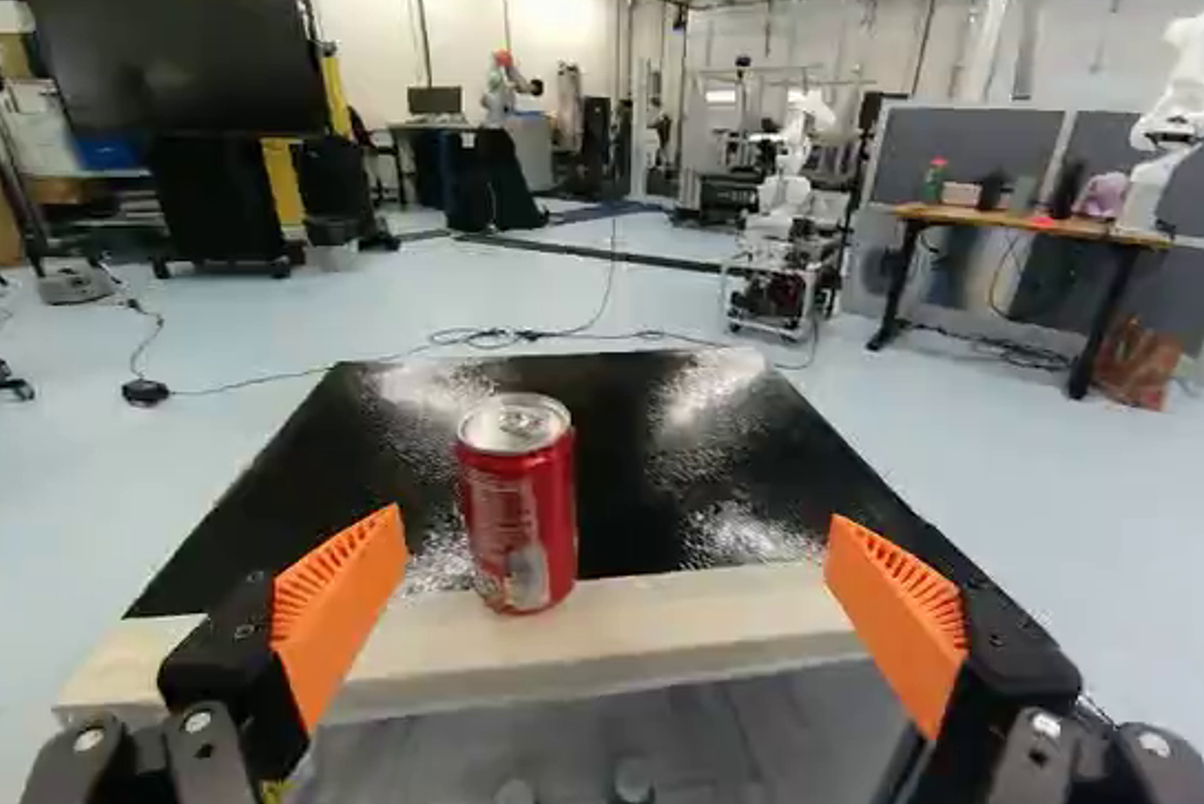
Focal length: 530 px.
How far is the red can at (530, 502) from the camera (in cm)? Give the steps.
True size ≈ 5.5 cm
Opposite edges: (460, 504), (573, 501)
Size in pixels = √((573 - 460)² + (504 - 501)²) = 113 px
Distance from the camera = focal length × true size / size in pixels = 530 × 5.5 / 113 = 25.8 cm
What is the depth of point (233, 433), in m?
1.910
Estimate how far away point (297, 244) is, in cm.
405.6
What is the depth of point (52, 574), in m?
1.287
